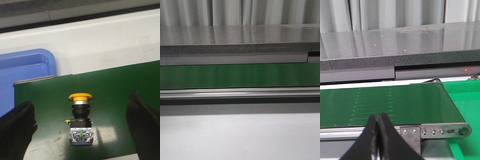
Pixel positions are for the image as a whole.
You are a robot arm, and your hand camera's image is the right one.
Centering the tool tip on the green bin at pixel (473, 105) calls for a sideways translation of 0.24 meters to the right.
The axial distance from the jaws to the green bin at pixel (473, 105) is 0.28 meters.
